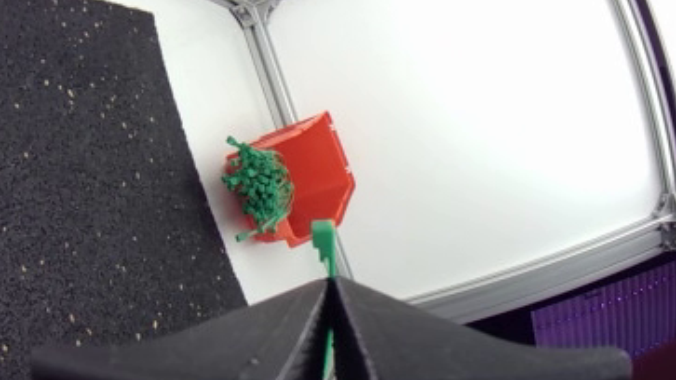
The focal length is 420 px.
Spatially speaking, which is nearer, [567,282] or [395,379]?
[395,379]

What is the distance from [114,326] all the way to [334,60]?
66.1 cm

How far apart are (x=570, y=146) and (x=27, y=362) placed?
2.895 ft

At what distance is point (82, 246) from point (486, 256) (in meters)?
0.75

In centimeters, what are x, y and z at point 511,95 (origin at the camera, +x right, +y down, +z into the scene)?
(33.7, -18.0, 75.7)

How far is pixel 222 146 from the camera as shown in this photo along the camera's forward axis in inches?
23.05

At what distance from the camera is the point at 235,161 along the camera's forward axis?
0.46 metres

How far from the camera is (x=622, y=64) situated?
2.272 feet

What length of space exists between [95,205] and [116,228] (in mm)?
28

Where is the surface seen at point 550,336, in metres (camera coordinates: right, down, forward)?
(1.410, 0.980, 2.437)

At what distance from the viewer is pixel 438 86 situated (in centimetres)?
78.2

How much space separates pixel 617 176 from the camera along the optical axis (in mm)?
737

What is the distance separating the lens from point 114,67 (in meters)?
0.37

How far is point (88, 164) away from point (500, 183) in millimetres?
716

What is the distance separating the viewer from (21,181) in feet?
0.79

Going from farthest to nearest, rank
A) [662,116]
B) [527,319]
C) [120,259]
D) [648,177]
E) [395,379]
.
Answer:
[527,319] → [648,177] → [662,116] → [120,259] → [395,379]

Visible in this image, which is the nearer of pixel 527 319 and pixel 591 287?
pixel 527 319

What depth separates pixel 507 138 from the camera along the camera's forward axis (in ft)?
2.54

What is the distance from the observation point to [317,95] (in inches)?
32.82

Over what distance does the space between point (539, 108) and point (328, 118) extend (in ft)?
1.35

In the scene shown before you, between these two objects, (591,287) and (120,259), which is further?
(591,287)

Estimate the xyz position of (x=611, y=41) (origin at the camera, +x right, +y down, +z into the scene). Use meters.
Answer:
(0.559, -0.294, 0.689)

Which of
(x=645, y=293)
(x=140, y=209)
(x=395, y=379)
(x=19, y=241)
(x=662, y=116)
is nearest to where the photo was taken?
(x=395, y=379)
